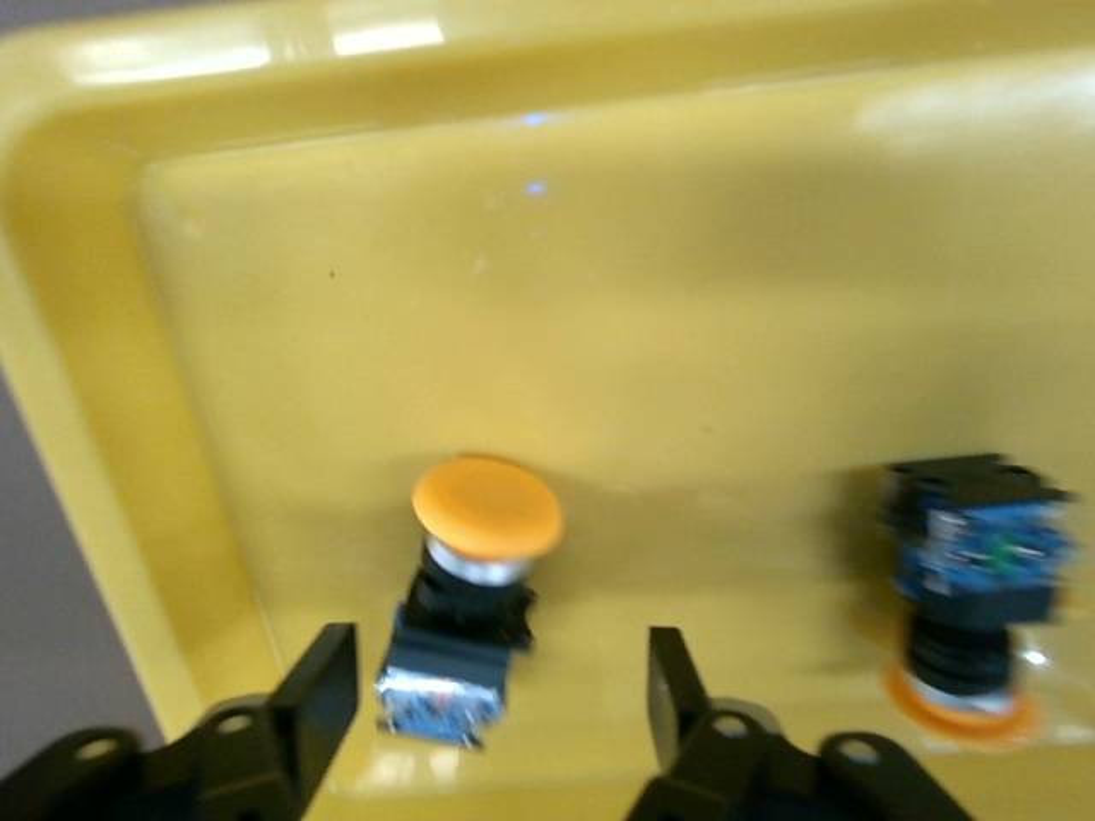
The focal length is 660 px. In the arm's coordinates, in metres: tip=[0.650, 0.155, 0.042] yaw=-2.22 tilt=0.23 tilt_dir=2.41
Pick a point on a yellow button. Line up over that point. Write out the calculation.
Yellow button: at (491, 512)
Where the gripper would land: (512, 609)
Gap right in the image ≈ -0.005 m
Gap up in the image ≈ 0.029 m
Image right, in the arm's axes = (cos(yaw), sin(yaw)) = (cos(-2.22), sin(-2.22)) = (-0.605, -0.797)
Image up, in the arm's axes = (-sin(yaw), cos(yaw)) = (0.797, -0.605)
Move = gap right × image right + gap up × image up = -0.005 × (-0.605, -0.797) + 0.029 × (0.797, -0.605) = (0.026, -0.014) m
New position = tip + move = (0.650, 0.155) + (0.026, -0.014) = (0.676, 0.141) m
Distance to move = √(0.026² + (-0.014)²) = 0.030 m
Lined up to begin with (within 0.02 m)? 0.030 ≥ 0.02, so no
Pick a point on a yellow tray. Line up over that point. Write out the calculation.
Yellow tray: at (702, 260)
Where the gripper would land: (512, 609)
Gap right in the image ≈ 0.049 m
Gap up in the image ≈ 0.091 m
Image right, in the arm's axes = (cos(yaw), sin(yaw)) = (cos(-2.22), sin(-2.22)) = (-0.605, -0.797)
Image up, in the arm's axes = (-sin(yaw), cos(yaw)) = (0.797, -0.605)
Move = gap right × image right + gap up × image up = 0.049 × (-0.605, -0.797) + 0.091 × (0.797, -0.605) = (0.043, -0.094) m
New position = tip + move = (0.650, 0.155) + (0.043, -0.094) = (0.693, 0.061) m
Distance to move = √(0.043² + (-0.094)²) = 0.103 m
Lined up to begin with (within 0.02 m)? 0.103 ≥ 0.02, so no
